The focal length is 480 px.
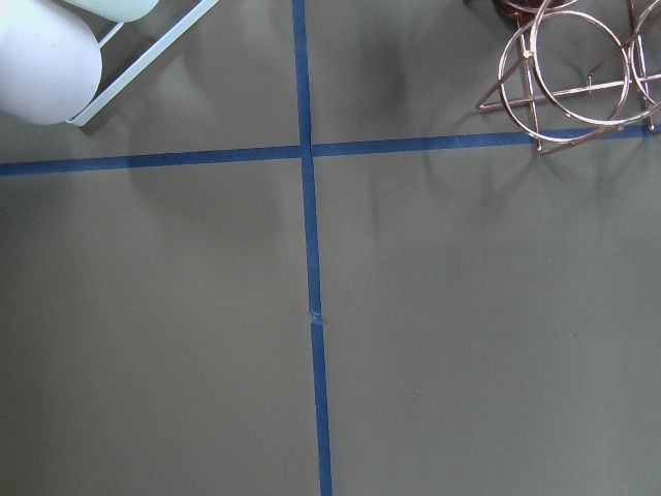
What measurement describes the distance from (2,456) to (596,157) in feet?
1.797

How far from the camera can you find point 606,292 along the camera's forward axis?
382 mm

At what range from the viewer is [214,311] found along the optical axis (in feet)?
1.289

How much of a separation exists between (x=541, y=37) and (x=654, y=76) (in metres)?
0.092

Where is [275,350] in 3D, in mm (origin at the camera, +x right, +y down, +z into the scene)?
(-46, 82, 393)

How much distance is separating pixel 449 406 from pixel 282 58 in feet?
1.017

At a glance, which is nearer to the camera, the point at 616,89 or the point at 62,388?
the point at 616,89

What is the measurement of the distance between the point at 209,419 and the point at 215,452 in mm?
28

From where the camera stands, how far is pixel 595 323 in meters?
0.384

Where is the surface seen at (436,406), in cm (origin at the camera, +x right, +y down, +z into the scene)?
(8.6, 12.7, 39.2)

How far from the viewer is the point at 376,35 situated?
0.377m

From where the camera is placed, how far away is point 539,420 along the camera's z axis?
390 mm

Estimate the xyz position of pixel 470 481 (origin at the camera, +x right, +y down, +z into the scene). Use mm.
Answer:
(114, 189, 394)

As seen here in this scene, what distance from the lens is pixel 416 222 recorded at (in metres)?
0.384

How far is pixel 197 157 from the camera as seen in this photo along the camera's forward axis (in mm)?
386

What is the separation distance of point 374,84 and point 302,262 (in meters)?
0.153

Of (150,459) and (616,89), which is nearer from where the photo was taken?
(616,89)

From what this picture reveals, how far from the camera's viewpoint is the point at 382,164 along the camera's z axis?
382 millimetres

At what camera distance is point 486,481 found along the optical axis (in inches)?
15.50

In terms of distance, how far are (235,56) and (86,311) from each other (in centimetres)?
24.1
